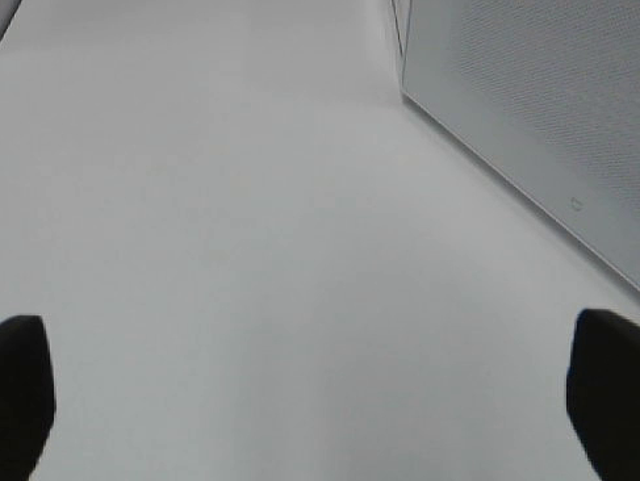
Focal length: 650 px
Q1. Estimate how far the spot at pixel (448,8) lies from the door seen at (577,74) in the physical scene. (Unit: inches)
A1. Approx. 4.2 in.

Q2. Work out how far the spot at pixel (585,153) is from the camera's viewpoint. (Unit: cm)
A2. Approx. 37.5 cm.

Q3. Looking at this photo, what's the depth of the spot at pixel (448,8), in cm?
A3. Approx. 41.9 cm.

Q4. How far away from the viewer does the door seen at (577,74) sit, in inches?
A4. Approx. 13.9 in.

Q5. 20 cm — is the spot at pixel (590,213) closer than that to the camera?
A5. No.

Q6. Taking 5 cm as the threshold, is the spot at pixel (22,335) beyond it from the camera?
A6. Yes.

